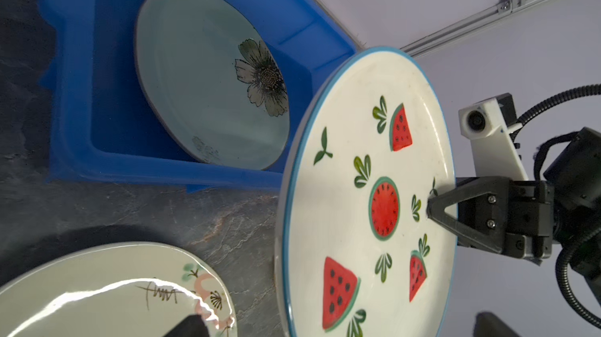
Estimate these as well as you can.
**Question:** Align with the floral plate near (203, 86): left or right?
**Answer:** Left

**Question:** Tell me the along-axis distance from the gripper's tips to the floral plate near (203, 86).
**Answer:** 24.1 centimeters

